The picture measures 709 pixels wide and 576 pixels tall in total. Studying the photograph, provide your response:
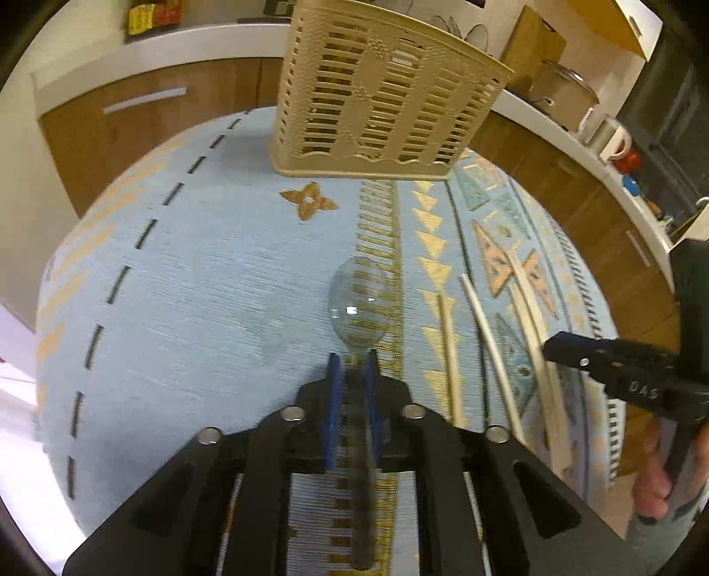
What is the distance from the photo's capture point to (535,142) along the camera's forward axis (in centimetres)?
46.4

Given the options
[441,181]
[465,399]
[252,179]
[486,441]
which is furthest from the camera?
[441,181]

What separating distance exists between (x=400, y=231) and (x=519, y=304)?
0.117m

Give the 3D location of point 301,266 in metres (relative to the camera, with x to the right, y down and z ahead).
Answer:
(-0.032, -0.016, 0.161)

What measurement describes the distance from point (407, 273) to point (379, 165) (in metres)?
0.108

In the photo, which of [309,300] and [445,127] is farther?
[445,127]

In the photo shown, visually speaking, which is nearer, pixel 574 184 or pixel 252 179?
pixel 252 179

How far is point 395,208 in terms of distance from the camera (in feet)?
0.707

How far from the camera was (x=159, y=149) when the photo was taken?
185 millimetres

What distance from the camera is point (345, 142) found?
191 millimetres

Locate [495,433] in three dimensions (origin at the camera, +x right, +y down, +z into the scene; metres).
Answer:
(0.041, 0.041, 0.064)

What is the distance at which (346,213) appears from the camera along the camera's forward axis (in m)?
0.195

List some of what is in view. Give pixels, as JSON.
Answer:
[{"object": "clear spoon", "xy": [358, 306]}]

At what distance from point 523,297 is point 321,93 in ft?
0.744

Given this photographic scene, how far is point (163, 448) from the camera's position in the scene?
8.9 centimetres

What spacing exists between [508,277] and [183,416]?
256mm

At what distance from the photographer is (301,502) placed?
0.096 m

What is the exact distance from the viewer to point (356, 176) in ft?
0.725
